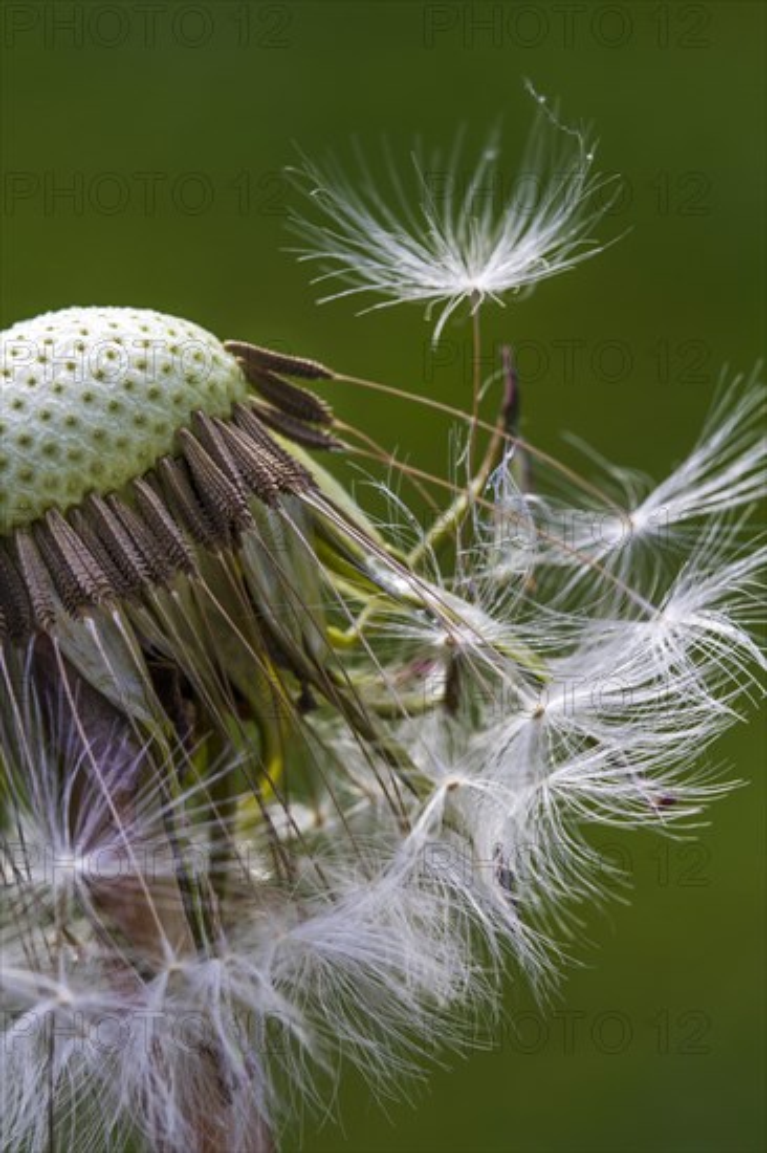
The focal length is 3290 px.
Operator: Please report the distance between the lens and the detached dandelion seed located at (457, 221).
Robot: about 12 cm
